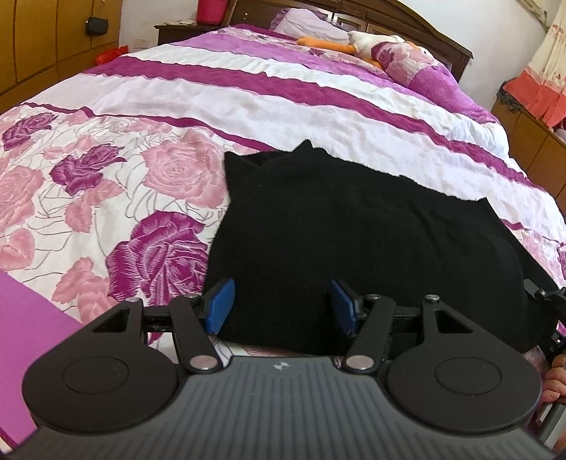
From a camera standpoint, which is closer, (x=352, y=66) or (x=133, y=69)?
(x=133, y=69)

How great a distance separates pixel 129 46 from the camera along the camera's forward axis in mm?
1747

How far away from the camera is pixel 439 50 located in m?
1.512

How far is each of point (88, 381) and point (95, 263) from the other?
15.0cm

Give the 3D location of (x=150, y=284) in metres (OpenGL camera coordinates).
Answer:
(-0.090, -0.043, -0.161)

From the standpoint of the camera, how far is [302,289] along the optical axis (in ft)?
0.536

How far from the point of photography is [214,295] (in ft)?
0.365

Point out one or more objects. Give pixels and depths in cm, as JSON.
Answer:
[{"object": "black knit garment", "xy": [354, 241], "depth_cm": 20.7}, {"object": "plush duck", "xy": [354, 44], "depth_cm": 123.8}, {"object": "floral bedspread", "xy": [149, 184], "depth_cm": 22.6}]

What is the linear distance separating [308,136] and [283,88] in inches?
9.15

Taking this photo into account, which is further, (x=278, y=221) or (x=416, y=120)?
(x=416, y=120)

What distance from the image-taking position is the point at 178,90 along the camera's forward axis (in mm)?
410

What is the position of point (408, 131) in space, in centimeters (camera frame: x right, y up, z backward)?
(25.6, 18.3, -47.4)

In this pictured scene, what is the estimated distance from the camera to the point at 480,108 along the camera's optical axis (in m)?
0.804

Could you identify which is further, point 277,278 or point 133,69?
point 133,69

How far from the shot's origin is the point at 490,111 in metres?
1.766

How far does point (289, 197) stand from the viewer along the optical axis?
0.231m

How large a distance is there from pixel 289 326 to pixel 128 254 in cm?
12.5

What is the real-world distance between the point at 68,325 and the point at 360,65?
1341 millimetres
